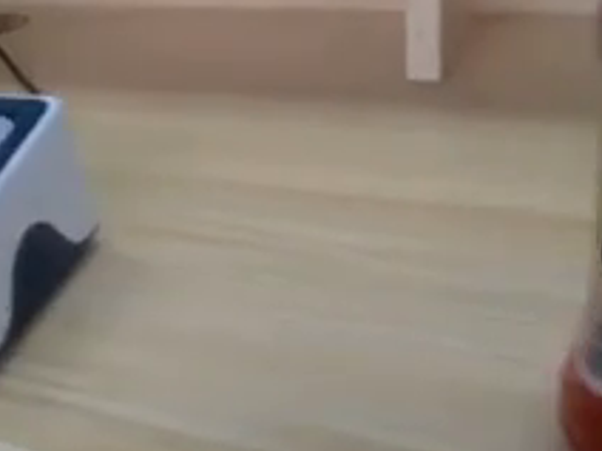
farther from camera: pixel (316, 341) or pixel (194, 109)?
pixel (194, 109)
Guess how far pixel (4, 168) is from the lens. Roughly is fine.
338 millimetres
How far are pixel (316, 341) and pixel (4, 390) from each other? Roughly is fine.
116 millimetres
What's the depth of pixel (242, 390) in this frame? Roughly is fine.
320 millimetres
